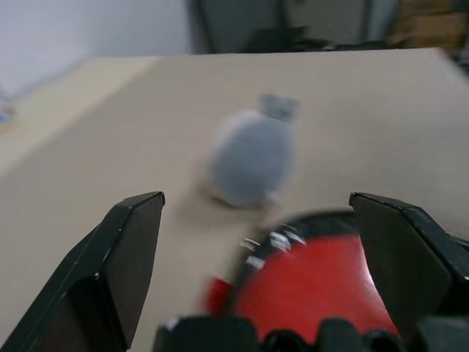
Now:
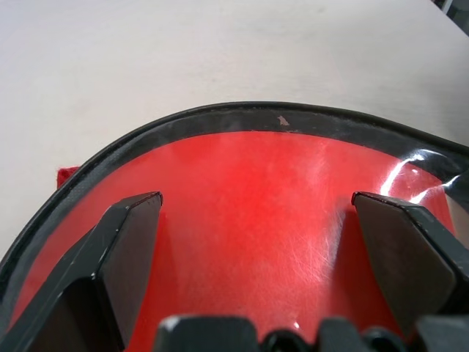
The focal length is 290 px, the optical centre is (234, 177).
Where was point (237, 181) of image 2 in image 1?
hidden
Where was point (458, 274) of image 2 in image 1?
on the gripper
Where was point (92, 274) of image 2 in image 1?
on the gripper
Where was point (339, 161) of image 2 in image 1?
hidden
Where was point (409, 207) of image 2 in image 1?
on the gripper
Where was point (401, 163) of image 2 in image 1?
out of view
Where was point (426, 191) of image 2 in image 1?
out of view
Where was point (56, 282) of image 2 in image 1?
on the gripper
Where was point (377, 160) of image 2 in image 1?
out of view
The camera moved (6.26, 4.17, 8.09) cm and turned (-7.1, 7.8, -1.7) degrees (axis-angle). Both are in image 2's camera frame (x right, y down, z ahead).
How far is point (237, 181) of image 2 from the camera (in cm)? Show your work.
Match in image 1: hidden, so can't triangulate
Estimated depth ≈ 11.9 cm
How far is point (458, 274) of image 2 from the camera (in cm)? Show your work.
Match in image 1: it moves with the camera, so can't triangulate
Estimated depth ≈ 5.8 cm
